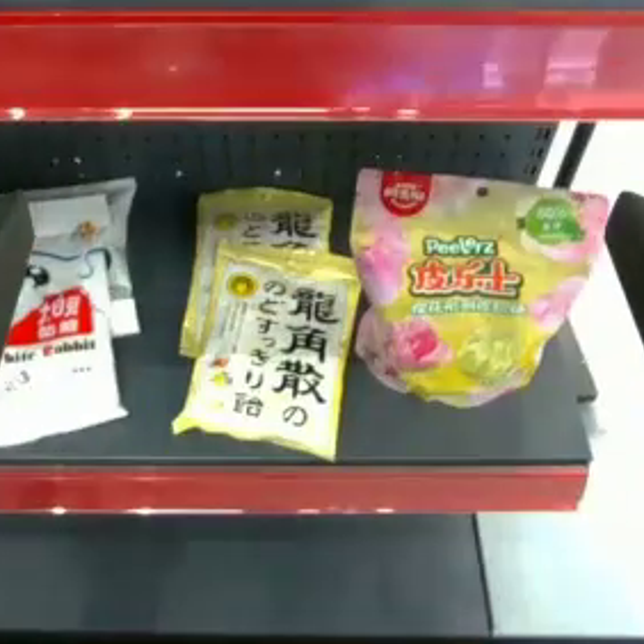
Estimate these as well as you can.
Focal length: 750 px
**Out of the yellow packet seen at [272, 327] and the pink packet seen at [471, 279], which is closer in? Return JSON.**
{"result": "pink packet"}

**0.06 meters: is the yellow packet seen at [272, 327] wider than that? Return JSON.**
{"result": true}

